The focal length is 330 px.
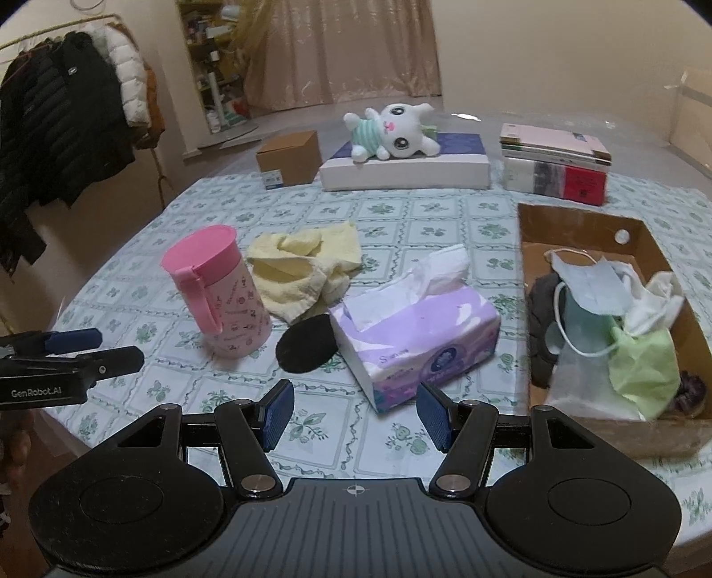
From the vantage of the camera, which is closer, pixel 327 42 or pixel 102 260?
pixel 102 260

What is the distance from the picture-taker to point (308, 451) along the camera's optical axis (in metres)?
0.284

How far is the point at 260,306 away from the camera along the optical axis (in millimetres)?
388

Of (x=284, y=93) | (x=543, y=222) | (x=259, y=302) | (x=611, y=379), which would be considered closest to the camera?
(x=611, y=379)

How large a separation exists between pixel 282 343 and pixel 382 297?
13.6 centimetres

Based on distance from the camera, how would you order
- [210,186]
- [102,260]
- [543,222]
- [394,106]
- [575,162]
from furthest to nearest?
1. [102,260]
2. [210,186]
3. [394,106]
4. [575,162]
5. [543,222]

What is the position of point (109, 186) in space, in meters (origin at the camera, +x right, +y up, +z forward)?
(-1.200, 0.595, 1.224)

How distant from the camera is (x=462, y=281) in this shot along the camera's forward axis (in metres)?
0.308

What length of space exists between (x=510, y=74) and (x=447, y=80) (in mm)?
288

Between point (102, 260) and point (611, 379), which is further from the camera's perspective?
point (102, 260)

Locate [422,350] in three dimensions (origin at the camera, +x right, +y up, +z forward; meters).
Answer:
(0.056, -0.034, 0.268)

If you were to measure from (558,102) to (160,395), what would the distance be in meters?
1.685

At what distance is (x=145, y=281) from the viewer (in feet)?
1.840

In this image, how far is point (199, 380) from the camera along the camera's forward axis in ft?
1.194

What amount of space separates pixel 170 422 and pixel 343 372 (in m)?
0.271

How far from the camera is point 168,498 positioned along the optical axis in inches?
1.87

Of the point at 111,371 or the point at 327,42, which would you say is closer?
the point at 111,371

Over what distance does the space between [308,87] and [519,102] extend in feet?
4.842

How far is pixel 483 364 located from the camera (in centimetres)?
31.5

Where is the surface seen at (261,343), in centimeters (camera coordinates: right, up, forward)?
(-11.4, -4.3, 39.6)

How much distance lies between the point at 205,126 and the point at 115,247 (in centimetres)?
100.5

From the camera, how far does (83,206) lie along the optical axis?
1094 mm

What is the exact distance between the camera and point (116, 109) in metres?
0.839
